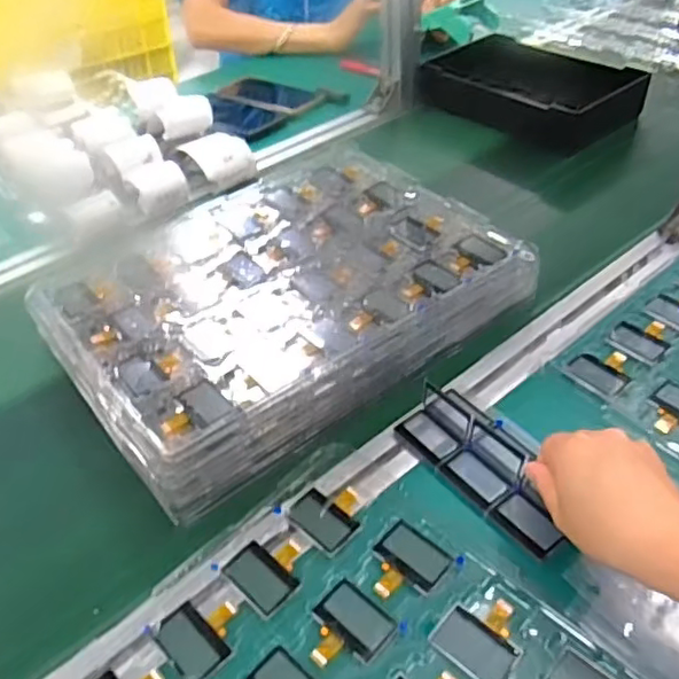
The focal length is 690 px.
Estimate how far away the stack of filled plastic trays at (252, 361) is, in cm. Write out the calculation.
Edge pixels: (120, 454), (482, 214)
Real size ≈ 38.9 cm
Size in pixels = √((482 − 120)² + (454 − 214)²) = 434 px
Distance from the camera = focal length × real size ÷ size in pixels = 690 × 38.9 ÷ 434 = 61.8 cm
